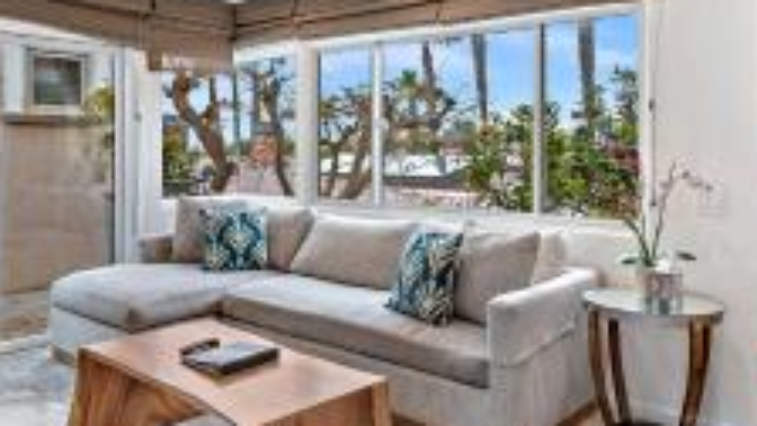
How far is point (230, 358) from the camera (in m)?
2.691
